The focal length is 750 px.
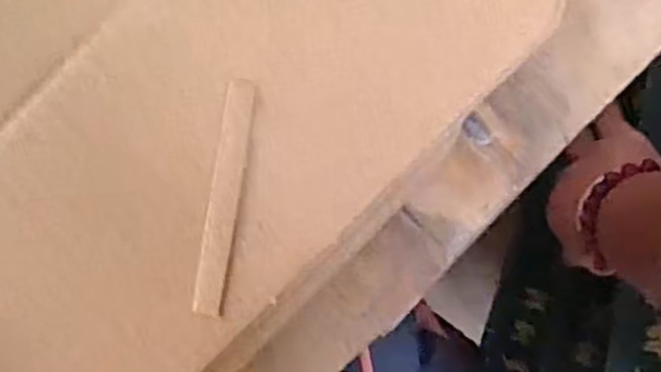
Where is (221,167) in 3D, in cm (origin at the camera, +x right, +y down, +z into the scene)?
(-2.2, -0.4, 14.7)

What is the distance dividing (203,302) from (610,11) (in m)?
0.104

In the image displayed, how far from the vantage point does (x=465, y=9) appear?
15.2 centimetres

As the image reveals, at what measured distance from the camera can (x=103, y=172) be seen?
0.145 metres

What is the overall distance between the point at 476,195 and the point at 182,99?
0.066 m

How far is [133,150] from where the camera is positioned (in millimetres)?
146

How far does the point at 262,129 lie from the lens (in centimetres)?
14.8

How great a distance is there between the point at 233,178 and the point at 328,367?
48 mm

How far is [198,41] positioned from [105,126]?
2.5cm

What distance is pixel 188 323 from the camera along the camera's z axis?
15.0cm

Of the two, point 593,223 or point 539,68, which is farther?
point 593,223

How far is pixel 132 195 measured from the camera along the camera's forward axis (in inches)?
5.76

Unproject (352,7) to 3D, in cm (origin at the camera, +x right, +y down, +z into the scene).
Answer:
(0.4, -3.5, 14.8)

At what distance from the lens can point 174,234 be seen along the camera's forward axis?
14.8 cm

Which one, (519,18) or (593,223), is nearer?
(519,18)

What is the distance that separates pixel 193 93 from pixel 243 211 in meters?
0.026

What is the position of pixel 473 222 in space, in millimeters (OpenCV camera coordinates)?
(30, 8, 166)

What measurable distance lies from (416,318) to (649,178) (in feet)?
0.754

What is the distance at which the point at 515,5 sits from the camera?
15.4 centimetres

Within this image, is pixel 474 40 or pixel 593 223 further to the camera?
pixel 593 223

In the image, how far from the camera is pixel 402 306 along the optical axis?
0.165 meters
